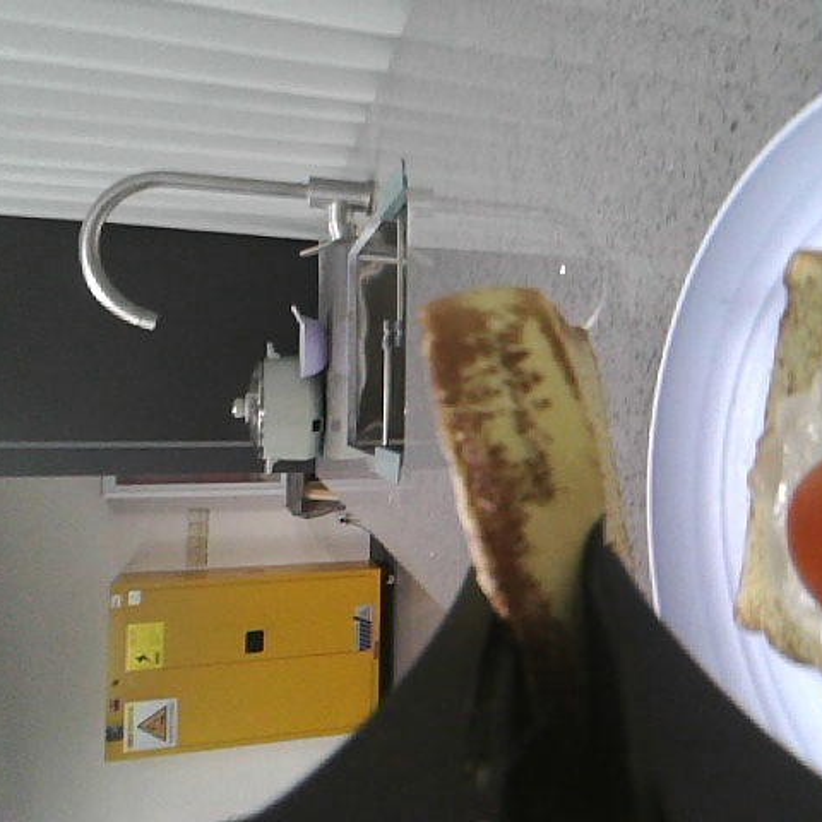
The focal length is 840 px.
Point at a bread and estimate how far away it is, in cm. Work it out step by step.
Position in the image: (521, 410)
Opposite edges: (496, 288), (573, 686)
Size in the image = sqrt((573 - 496)**2 + (686 - 288)**2) = 405 px
Actual size ~ 4.8 cm
Depth = focal length * actual size / size in the image = 840 * 4.8 / 405 = 10.0 cm
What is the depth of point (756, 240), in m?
0.261
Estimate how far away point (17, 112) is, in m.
1.274
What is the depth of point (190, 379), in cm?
204.5
